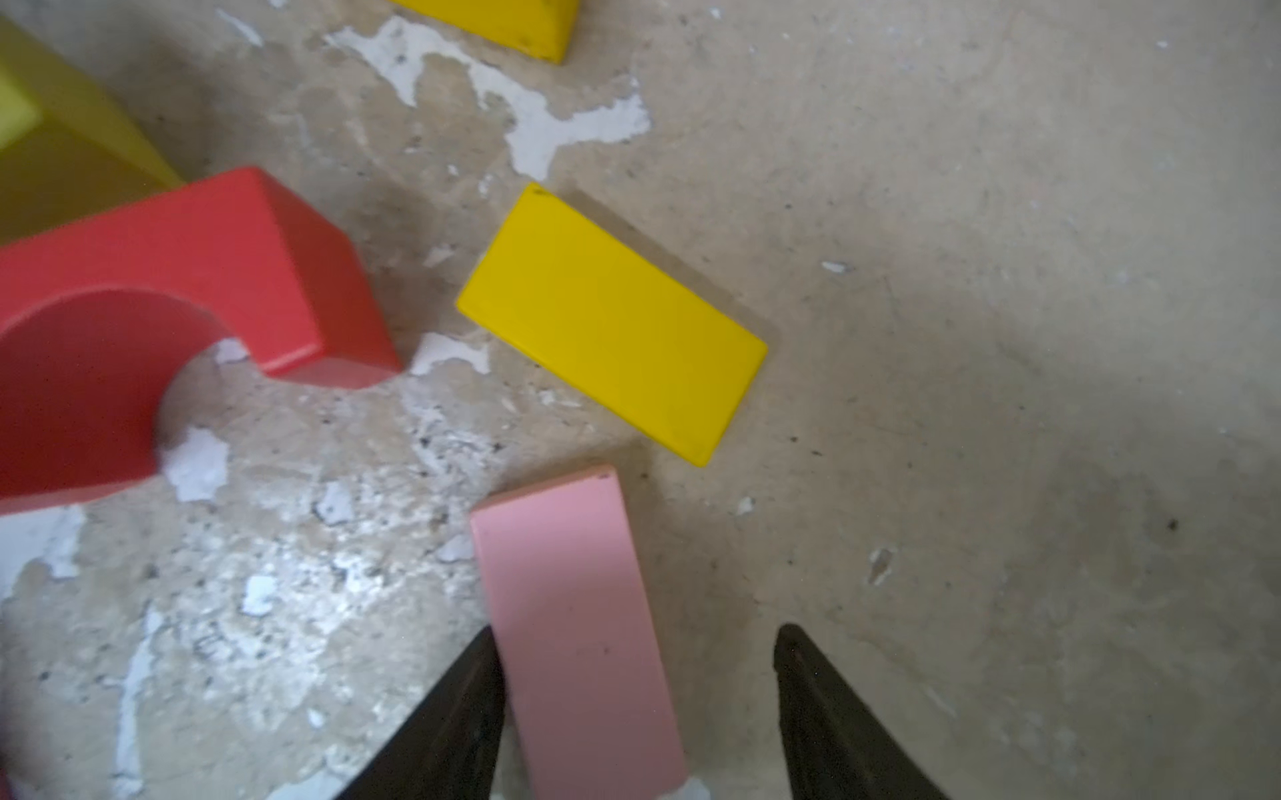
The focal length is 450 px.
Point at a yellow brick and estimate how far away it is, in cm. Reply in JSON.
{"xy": [567, 295], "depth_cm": 8.8}
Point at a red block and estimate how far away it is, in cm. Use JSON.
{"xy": [220, 259], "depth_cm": 6.6}
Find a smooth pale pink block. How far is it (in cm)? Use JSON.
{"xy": [589, 695], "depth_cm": 8.8}
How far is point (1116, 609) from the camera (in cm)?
12.2
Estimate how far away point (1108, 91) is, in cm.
12.7
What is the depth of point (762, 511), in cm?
10.8
